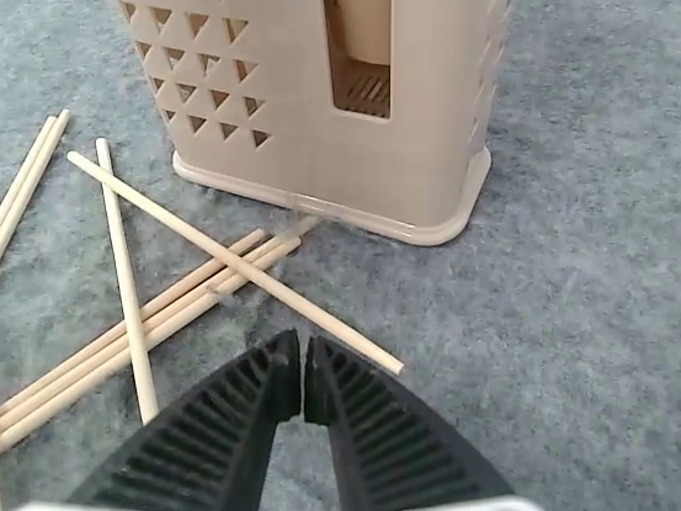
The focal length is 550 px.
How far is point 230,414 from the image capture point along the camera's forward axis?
0.328ft

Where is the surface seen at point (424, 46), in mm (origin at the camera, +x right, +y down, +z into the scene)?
(25, -62, 164)

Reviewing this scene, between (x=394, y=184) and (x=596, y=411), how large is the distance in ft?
0.349

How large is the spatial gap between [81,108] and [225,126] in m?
0.121

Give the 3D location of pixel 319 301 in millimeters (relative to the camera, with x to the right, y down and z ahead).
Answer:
(-8, 18, 221)

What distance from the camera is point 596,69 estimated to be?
0.293 metres

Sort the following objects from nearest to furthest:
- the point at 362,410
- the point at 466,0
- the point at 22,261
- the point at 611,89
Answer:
the point at 362,410
the point at 466,0
the point at 22,261
the point at 611,89

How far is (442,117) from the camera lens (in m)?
0.184

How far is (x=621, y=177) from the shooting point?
0.247 metres

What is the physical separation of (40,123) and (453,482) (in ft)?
0.984

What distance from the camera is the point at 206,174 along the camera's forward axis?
26.3 centimetres

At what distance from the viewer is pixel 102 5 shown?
36.9 centimetres

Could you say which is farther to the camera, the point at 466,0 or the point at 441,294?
the point at 441,294

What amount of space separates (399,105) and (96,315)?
0.146 metres

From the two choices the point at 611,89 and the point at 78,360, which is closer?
the point at 78,360

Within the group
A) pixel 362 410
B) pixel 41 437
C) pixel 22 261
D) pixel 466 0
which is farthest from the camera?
pixel 22 261

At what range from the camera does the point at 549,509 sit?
0.172m

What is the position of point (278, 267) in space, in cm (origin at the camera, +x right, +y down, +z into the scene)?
(-2.6, 0.5, 23.2)

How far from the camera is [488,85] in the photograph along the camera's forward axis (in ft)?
0.679

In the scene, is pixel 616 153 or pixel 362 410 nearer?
pixel 362 410

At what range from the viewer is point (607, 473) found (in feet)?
0.579

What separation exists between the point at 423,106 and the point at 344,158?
0.044 meters

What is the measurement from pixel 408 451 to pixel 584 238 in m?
0.168
